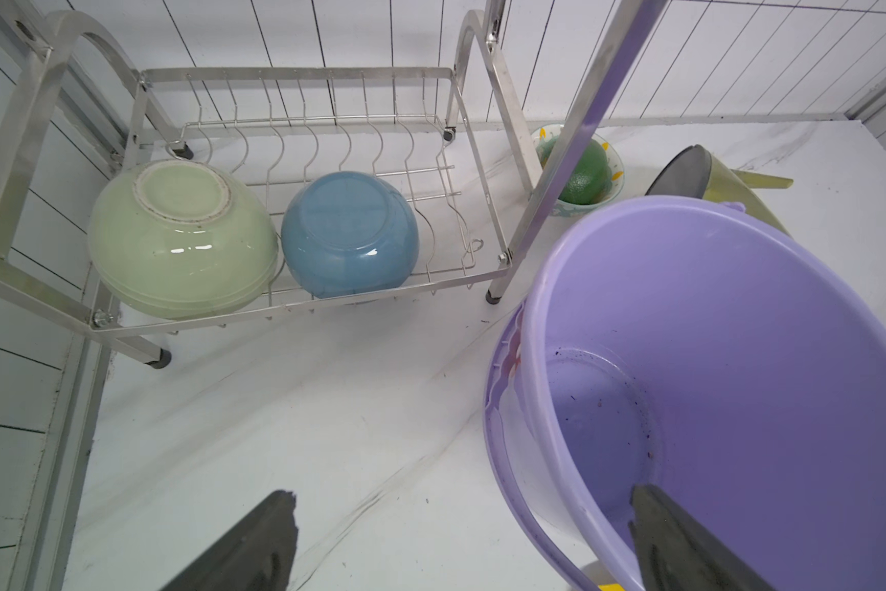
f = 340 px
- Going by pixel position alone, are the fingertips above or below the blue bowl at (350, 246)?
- In the shot, the fingertips are below the blue bowl at (350, 246).
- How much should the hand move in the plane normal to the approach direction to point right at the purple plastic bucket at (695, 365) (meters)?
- Shift 0.190 m right and 0.073 m down.
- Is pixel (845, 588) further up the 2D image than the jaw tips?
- No.
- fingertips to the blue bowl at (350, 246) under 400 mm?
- yes
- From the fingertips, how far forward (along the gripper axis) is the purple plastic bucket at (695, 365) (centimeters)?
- Roughly 15.9 cm.
